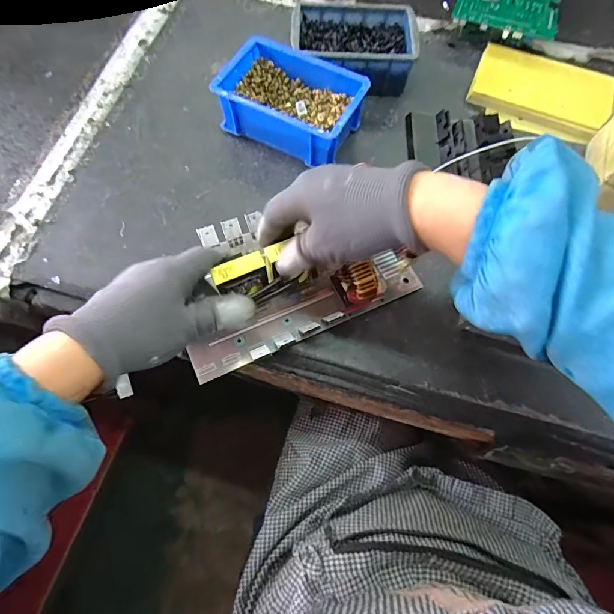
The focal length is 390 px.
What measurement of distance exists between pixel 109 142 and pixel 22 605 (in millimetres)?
796

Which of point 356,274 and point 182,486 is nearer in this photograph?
point 356,274

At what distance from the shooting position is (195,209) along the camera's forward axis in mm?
419

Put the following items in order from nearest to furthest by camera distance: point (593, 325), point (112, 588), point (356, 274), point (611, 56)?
point (593, 325)
point (356, 274)
point (611, 56)
point (112, 588)

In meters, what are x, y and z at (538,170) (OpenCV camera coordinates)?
(0.118, -0.070, 0.199)

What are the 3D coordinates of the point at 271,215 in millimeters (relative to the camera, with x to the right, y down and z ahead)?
(-28, -72, 308)

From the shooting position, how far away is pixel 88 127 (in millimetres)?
464

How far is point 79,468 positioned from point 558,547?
489 millimetres

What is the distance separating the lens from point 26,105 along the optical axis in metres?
0.479

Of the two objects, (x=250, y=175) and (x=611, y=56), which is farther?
(x=611, y=56)

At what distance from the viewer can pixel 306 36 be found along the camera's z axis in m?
0.472

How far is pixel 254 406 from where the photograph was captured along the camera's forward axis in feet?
3.988

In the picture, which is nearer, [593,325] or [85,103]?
[593,325]

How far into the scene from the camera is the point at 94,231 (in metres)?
0.403

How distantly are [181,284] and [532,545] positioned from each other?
46.3cm

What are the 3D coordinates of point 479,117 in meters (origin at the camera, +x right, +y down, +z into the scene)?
(0.200, -0.219, 0.451)

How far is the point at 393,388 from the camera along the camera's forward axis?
1.144 feet

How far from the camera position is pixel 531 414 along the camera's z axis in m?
0.342

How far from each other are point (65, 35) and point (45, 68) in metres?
0.060

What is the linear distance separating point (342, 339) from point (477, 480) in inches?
11.77

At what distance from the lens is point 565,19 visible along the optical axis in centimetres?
68.0

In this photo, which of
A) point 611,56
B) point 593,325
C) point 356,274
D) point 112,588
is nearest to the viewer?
point 593,325

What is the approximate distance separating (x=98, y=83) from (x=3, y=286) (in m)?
0.289
